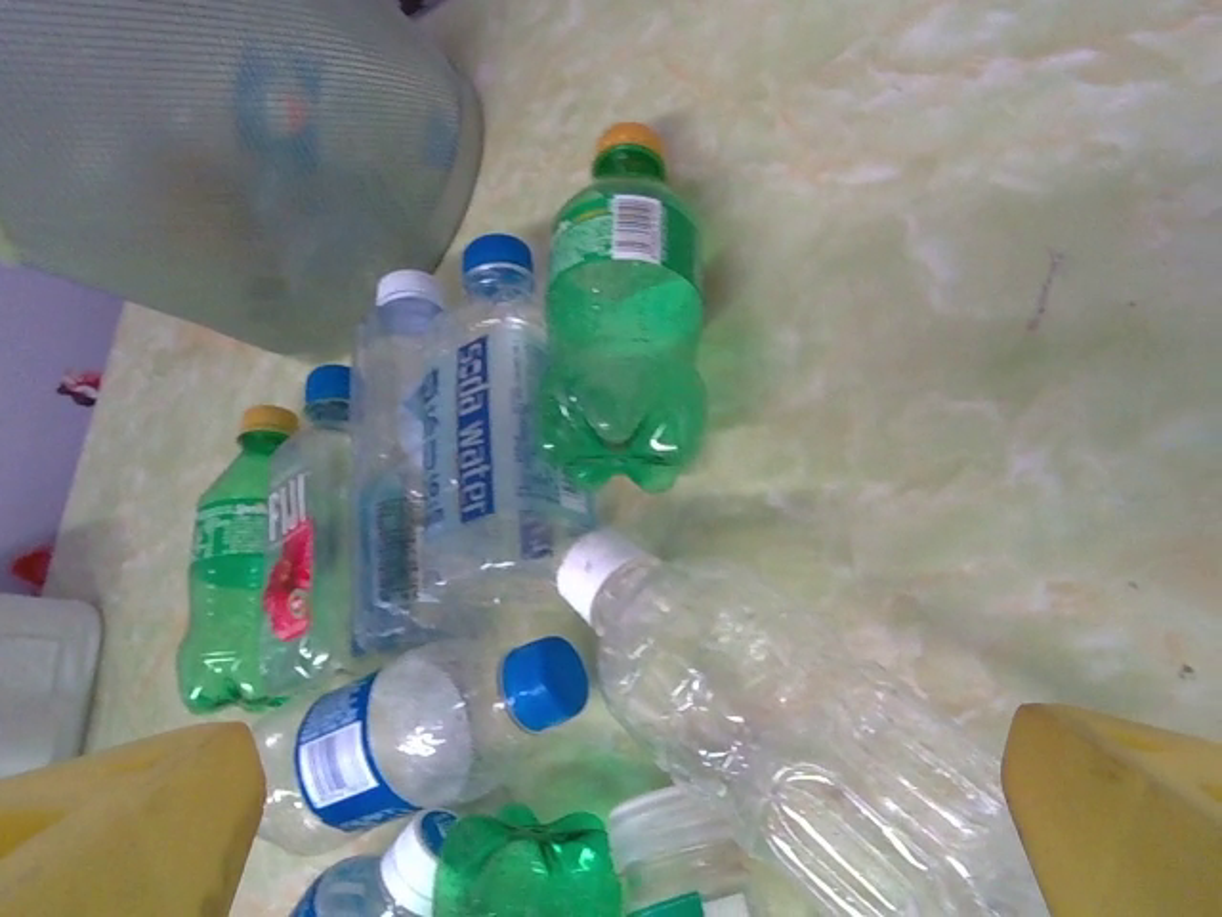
1. What's the actual width across the green bottle @ (625,304)? [cm] Just the number.
5.7
